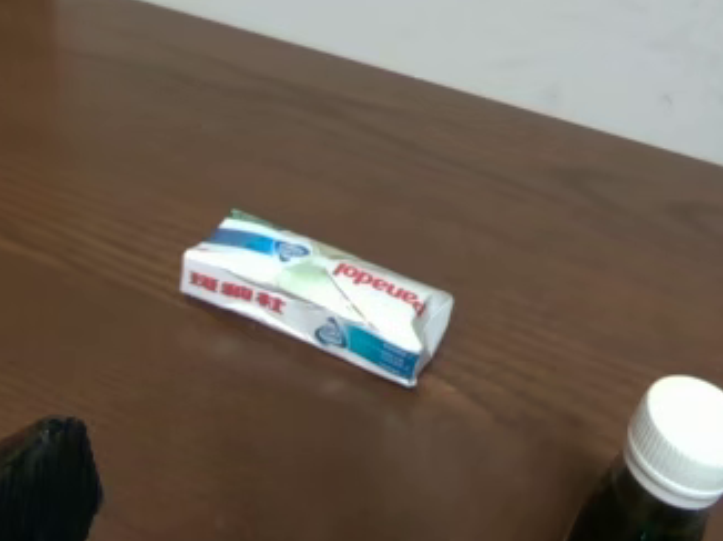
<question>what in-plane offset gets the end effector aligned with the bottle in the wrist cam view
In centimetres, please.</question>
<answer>5.9 cm right and 9.1 cm down</answer>
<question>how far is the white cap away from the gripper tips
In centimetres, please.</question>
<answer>Approximately 11.5 cm</answer>
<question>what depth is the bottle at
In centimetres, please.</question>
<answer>Approximately 19.1 cm</answer>
